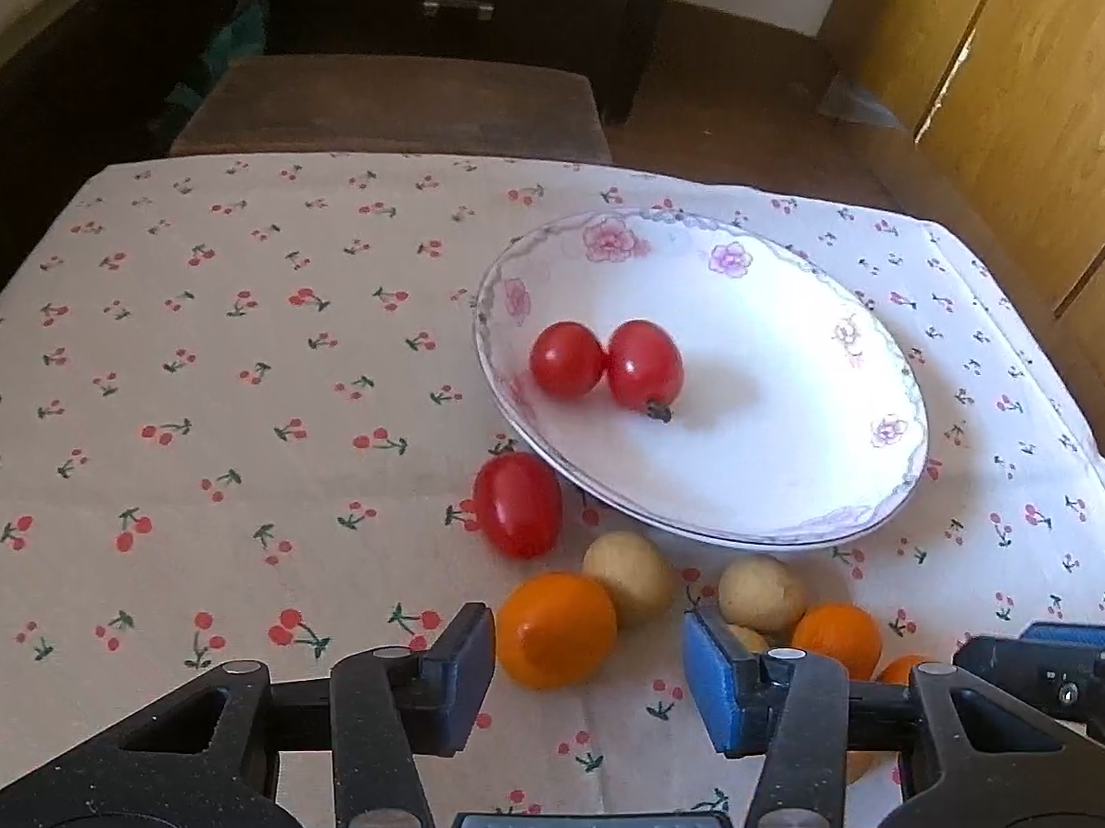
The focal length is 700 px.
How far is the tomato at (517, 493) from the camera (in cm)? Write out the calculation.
Physical span: about 3.3 cm
Edges: (517, 452), (517, 558)
Span in pixels = 558 - 452 = 106 px
Distance from the camera = focal length * physical span / span in pixels = 700 * 3.3 / 106 = 21.8 cm
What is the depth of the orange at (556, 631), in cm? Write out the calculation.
Physical span: about 3.3 cm
Edges: (556, 572), (556, 687)
Span in pixels = 687 - 572 = 115 px
Distance from the camera = focal length * physical span / span in pixels = 700 * 3.3 / 115 = 20.1 cm
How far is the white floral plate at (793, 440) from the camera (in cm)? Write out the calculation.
Physical span: about 18.0 cm
Edges: (487, 272), (913, 485)
Span in pixels = sqrt((913 - 487)^2 + (485 - 272)^2) = 476 px
Distance from the camera = focal length * physical span / span in pixels = 700 * 18.0 / 476 = 26.5 cm
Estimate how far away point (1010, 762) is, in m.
0.065
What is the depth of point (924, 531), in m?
0.271
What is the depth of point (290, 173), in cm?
33.0
